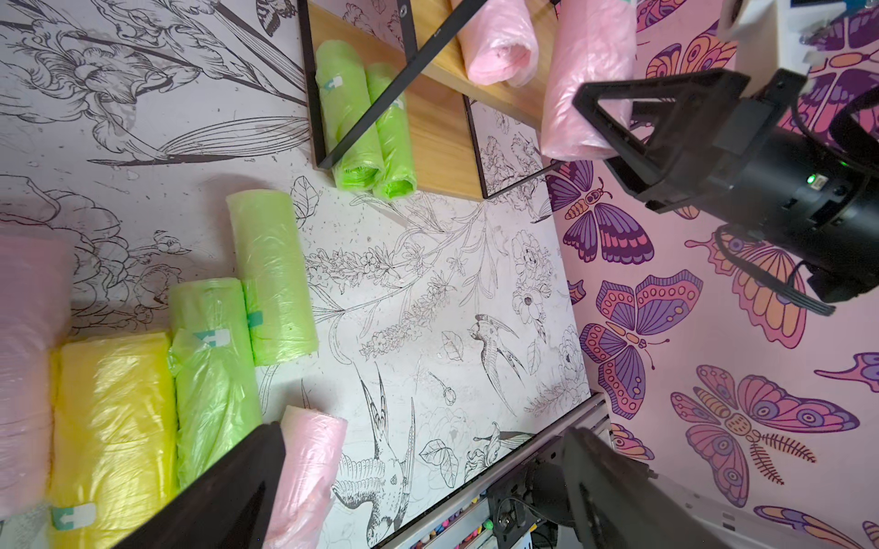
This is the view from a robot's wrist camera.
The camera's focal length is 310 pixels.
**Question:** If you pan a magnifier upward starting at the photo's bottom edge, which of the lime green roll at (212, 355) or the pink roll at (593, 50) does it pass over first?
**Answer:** the lime green roll

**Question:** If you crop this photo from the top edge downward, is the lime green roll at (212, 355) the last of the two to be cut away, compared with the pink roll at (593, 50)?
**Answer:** yes

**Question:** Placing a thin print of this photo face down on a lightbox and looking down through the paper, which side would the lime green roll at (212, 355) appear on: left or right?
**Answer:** right

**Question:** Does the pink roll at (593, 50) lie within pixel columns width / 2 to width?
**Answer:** yes

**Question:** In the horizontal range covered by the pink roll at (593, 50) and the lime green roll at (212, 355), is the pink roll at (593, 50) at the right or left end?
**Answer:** right

